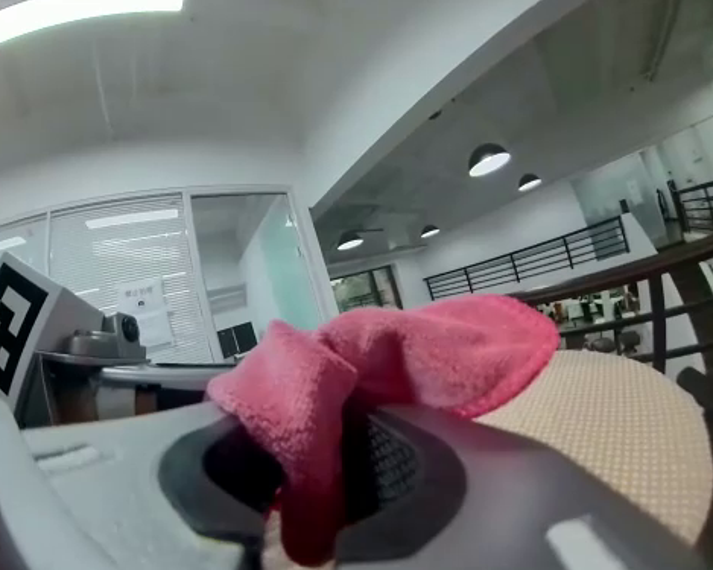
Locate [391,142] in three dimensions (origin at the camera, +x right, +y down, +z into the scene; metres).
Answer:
(0.295, -1.077, 1.577)

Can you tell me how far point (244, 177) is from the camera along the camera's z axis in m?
1.899

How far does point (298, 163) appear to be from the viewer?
2.299m

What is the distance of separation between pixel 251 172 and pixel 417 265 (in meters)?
7.755

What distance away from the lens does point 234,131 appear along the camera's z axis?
74.90 inches

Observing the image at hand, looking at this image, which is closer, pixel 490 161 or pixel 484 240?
pixel 490 161

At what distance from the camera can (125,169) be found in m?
1.228

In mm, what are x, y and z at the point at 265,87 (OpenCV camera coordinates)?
(-1004, -2378, 2046)

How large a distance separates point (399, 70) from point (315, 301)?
202.3 centimetres

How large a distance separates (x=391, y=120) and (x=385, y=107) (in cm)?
13.8

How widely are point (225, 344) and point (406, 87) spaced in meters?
2.339

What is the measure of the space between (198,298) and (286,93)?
2.667m

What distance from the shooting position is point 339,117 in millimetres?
1774

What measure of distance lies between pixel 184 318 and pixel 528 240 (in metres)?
8.022

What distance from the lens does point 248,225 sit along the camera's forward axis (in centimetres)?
196.8

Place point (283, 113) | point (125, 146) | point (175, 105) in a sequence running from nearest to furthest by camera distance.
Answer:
point (125, 146), point (175, 105), point (283, 113)

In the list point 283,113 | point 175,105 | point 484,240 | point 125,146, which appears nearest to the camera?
point 125,146

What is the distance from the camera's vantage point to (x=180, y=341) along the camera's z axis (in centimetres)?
134.7

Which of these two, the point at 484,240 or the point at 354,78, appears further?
the point at 484,240

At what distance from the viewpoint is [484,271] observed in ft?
24.164

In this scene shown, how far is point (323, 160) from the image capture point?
2049mm

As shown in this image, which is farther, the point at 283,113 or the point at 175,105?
the point at 283,113

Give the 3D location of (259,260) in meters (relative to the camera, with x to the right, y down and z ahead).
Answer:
(-0.918, -0.229, 2.028)
